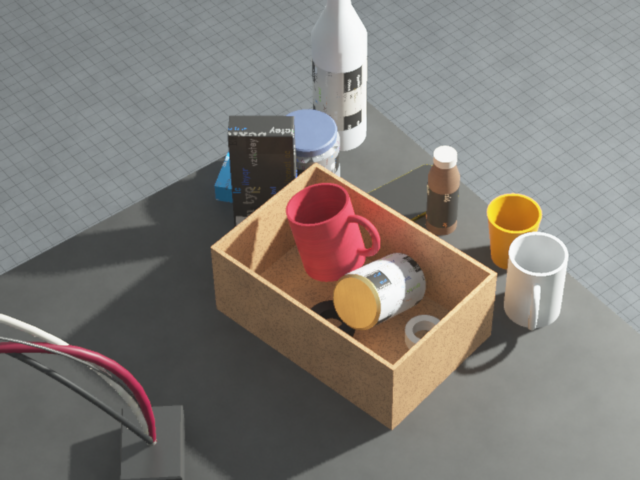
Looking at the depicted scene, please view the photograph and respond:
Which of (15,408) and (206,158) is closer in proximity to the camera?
(15,408)

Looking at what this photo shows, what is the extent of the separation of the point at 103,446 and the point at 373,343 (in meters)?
0.369

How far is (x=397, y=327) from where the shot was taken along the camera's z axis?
2105 mm

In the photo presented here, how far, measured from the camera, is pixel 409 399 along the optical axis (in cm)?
199.3

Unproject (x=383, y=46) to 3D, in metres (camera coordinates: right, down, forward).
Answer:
(0.152, -0.462, 3.873)

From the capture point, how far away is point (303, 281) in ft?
7.090

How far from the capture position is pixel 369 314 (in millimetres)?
2024

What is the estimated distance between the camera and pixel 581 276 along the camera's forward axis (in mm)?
3373

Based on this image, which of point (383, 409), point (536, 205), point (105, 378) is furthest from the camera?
point (536, 205)

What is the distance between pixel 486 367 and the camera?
2062 millimetres

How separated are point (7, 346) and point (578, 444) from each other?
70.2 centimetres

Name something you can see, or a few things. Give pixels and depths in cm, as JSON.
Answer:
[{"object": "can", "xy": [379, 291], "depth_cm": 201.6}, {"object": "mug", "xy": [328, 232], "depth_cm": 202.1}]

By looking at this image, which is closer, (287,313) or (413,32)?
(287,313)

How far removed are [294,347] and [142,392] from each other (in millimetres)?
248

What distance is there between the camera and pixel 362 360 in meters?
1.948

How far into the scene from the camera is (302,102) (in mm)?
3745

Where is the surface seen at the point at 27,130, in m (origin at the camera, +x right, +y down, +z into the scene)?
(-0.666, -0.249, 3.695)

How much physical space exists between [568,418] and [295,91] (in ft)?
6.193
